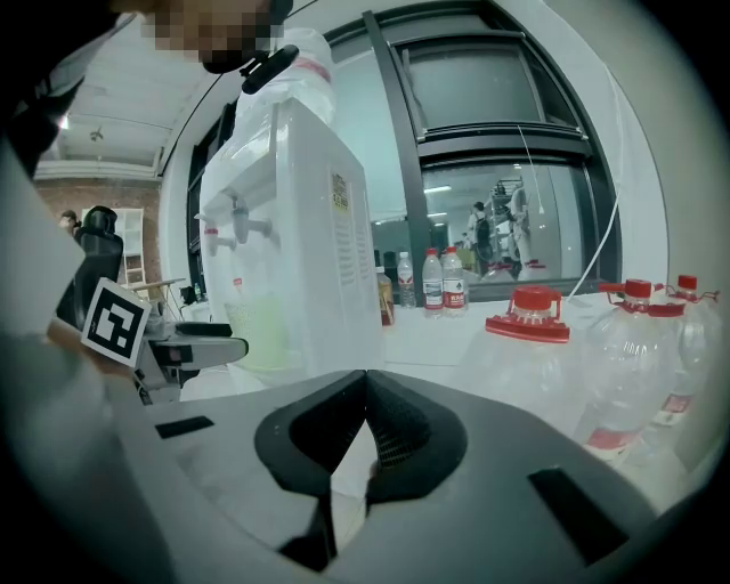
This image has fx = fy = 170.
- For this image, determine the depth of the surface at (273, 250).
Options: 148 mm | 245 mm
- 245 mm
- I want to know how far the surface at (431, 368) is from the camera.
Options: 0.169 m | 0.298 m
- 0.298 m
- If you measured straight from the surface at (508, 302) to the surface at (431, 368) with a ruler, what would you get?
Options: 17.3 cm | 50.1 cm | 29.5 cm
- 50.1 cm
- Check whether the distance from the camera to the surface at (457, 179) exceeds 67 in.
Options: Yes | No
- No
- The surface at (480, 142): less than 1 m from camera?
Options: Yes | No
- Yes
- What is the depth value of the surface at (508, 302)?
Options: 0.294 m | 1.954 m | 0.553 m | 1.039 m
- 0.553 m
